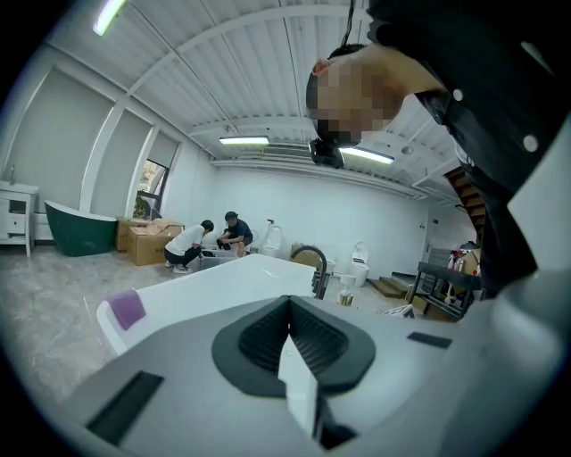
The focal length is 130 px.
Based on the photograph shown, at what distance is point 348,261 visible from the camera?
3.284 meters

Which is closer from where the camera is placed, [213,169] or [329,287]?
[329,287]

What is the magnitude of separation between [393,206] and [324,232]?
6.880 ft

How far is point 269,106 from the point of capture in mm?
1809

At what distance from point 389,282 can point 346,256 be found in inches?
48.98

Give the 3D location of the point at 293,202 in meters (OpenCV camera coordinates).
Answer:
(0.220, -0.725, 3.577)

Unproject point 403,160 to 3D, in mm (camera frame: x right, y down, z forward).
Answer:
(2533, -1482, 2160)

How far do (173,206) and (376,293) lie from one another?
526.8cm

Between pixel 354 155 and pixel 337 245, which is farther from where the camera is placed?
pixel 337 245

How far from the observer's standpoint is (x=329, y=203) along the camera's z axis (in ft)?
11.156

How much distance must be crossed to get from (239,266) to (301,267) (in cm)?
67.8

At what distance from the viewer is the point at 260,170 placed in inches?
148.21

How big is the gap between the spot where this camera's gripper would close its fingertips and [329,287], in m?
2.926

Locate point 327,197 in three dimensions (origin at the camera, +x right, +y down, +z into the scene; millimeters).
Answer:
(1108, -826, 3411)

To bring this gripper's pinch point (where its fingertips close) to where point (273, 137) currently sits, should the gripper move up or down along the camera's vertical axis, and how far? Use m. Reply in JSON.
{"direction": "up", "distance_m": 2.123}

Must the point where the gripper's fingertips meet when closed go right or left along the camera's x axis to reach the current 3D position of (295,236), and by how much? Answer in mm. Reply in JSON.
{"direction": "right", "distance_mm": 256}

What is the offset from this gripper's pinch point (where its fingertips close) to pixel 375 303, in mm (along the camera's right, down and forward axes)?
(1657, 1329, 1949)

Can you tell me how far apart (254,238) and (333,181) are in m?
2.574

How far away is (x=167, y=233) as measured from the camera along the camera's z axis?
1.761 m

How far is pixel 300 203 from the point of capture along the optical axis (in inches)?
139.58

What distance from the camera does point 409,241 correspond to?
298.5cm

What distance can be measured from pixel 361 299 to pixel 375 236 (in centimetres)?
173.6

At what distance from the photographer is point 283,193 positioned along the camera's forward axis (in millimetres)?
3638

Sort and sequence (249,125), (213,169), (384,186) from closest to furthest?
(249,125), (384,186), (213,169)

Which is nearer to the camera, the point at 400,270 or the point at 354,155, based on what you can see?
the point at 354,155

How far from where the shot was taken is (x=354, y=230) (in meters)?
3.270

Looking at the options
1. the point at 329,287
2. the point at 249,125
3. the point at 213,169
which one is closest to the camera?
the point at 249,125
